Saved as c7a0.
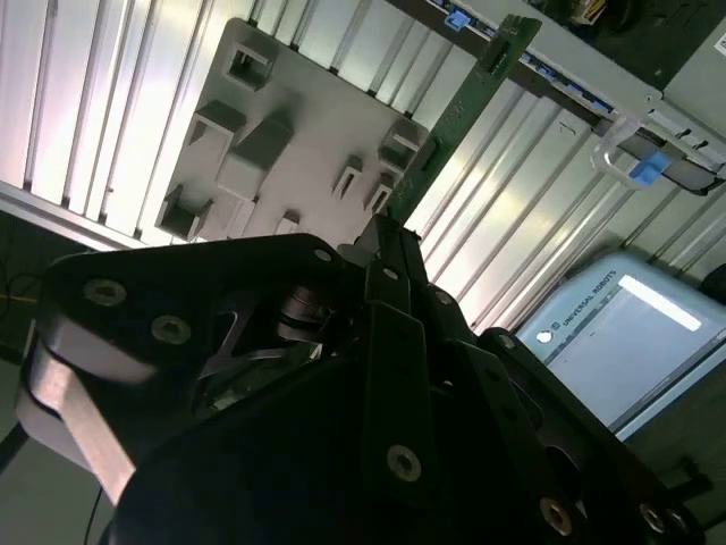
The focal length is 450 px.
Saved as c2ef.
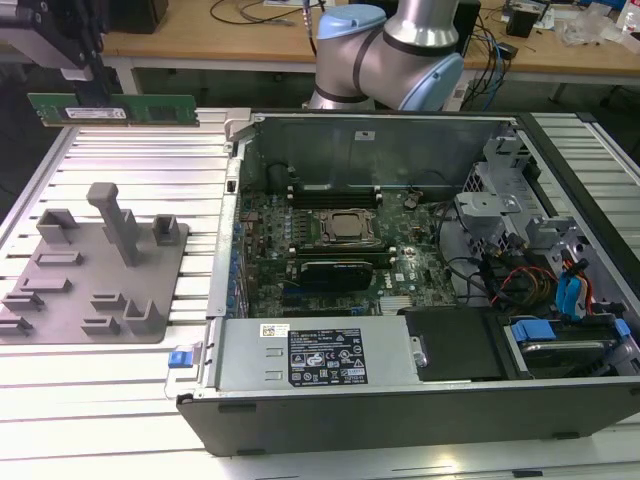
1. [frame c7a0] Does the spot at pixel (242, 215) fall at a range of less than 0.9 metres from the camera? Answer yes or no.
yes
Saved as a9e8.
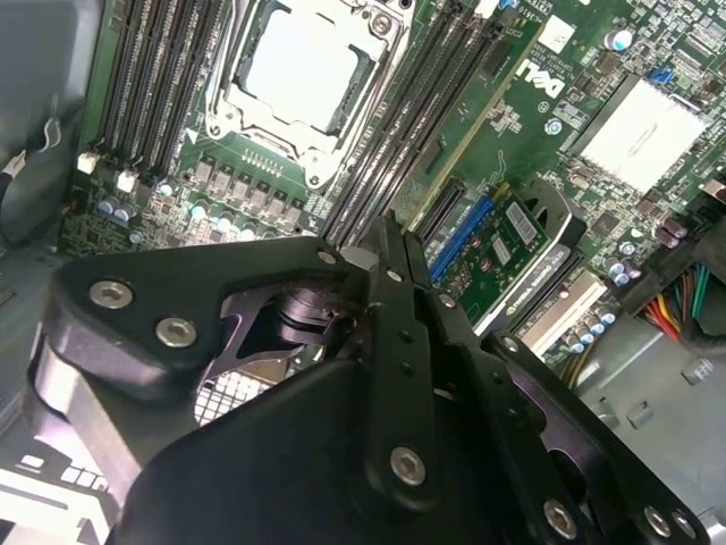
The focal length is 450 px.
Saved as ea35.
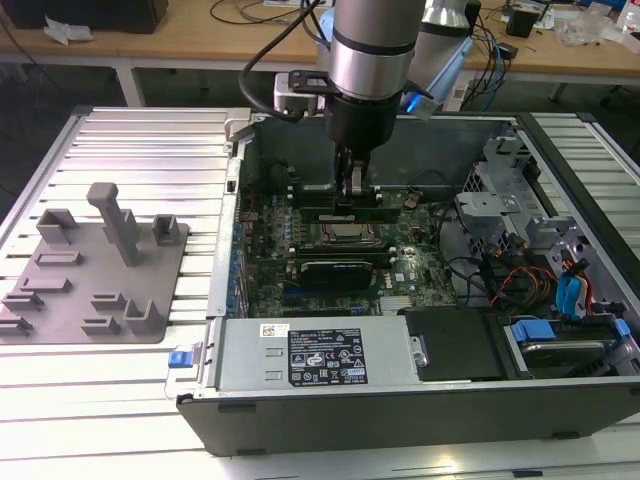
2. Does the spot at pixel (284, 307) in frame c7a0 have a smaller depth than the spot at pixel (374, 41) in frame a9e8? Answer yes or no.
yes
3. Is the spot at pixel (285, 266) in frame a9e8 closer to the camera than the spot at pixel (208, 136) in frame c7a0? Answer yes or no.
yes
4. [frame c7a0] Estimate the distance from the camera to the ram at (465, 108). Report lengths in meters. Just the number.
0.163
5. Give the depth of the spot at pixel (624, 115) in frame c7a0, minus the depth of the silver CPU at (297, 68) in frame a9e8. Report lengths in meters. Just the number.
0.053
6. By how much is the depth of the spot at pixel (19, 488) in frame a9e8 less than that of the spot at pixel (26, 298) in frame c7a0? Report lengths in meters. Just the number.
1.387
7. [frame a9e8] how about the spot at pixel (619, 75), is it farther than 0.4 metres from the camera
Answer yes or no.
no
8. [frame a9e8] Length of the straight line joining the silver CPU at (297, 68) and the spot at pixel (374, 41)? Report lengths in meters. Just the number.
0.037
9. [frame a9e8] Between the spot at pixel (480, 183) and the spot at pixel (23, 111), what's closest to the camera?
spot at pixel (23, 111)
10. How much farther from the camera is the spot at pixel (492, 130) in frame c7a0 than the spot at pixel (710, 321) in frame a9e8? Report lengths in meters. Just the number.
0.206
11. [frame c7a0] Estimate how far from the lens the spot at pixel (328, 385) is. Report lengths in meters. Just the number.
0.081
